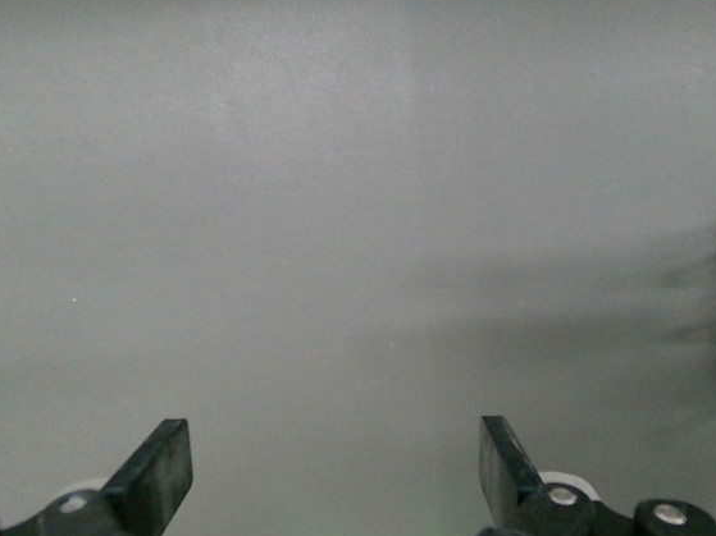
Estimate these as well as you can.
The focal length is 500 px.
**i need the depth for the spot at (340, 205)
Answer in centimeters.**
56 cm

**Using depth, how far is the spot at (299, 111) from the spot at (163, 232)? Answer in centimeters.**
21 cm

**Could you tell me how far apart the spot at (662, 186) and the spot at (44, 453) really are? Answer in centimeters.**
83 cm

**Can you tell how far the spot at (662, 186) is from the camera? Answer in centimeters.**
52 cm

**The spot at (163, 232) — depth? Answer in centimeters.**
58 cm

